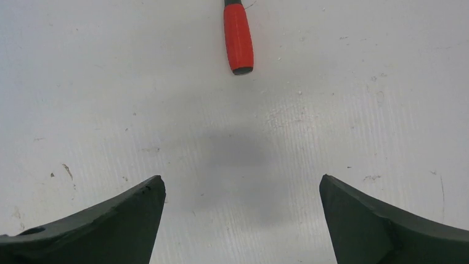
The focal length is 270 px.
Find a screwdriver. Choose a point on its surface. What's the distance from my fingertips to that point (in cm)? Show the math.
Where the fingertips would meet: pixel (243, 182), depth: about 14.9 cm
Screwdriver: pixel (238, 42), depth: about 22.3 cm
Ahead = object depth - fingertip depth = 22.3 - 14.9 = 7.4 cm
Right of the fingertips: about -0.4 cm
Down from the fingertips: about -10.8 cm
Total distance = sqrt(ahead^2 + right^2 + down^2) = sqrt(7.4^2 + (-0.4)^2 + (-10.8)^2) = 13.1 cm
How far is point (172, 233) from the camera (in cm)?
25.8
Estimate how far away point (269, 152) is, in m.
0.250
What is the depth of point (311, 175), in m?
0.251
